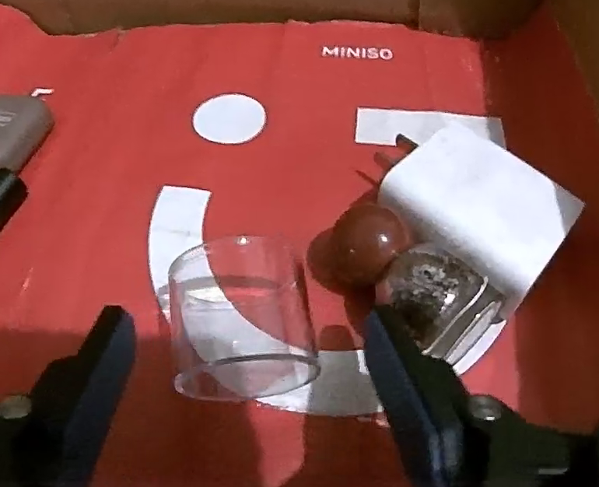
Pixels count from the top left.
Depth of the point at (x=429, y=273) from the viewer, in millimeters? 129 mm
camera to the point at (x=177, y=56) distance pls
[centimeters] 23.3 cm
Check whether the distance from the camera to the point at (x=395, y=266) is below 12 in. Yes
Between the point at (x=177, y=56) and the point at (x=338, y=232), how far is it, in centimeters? 14.9 cm
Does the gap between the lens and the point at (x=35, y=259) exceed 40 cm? No
